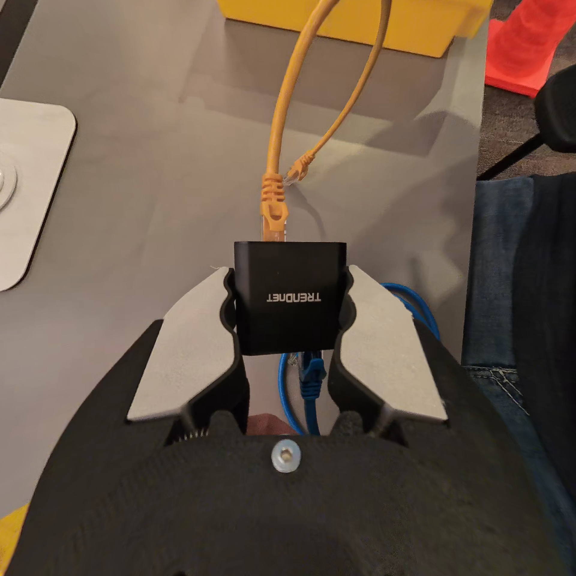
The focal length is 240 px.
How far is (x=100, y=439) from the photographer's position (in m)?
0.055

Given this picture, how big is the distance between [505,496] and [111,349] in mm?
295

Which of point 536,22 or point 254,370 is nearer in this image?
point 254,370

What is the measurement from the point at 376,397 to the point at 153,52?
439 millimetres

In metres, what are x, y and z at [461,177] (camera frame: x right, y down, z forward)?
(0.181, -0.115, 0.251)

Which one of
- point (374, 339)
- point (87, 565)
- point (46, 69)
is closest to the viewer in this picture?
point (87, 565)

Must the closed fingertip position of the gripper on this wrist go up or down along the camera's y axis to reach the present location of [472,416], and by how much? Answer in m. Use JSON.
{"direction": "down", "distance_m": 0.042}

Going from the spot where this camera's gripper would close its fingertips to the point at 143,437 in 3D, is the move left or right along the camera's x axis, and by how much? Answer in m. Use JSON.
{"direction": "left", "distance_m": 0.033}

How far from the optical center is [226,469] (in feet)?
0.154

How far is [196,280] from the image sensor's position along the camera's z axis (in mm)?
250

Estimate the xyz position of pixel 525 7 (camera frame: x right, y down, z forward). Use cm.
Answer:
(85.1, -100.6, 86.7)

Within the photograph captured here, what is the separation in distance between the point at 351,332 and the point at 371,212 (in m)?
0.203

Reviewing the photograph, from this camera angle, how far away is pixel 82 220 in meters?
0.267

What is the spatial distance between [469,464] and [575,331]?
251mm

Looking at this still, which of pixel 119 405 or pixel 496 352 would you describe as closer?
pixel 119 405

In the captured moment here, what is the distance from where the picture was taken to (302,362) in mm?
121

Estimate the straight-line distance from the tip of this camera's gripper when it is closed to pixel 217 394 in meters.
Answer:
0.088

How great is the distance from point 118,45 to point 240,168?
235mm

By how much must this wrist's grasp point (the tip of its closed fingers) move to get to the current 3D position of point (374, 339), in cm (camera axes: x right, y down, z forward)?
(2.9, 2.7, -6.2)

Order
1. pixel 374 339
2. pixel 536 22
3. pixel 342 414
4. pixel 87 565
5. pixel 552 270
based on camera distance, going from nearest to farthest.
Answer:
pixel 87 565, pixel 342 414, pixel 374 339, pixel 552 270, pixel 536 22

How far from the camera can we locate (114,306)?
0.250 m

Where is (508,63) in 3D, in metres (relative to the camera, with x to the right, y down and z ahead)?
(0.888, -0.906, 0.975)

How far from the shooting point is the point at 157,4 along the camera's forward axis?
0.308 m

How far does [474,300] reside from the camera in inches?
9.94

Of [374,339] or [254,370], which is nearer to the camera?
[374,339]

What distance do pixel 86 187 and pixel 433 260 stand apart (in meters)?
0.384

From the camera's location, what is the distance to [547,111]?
0.642ft
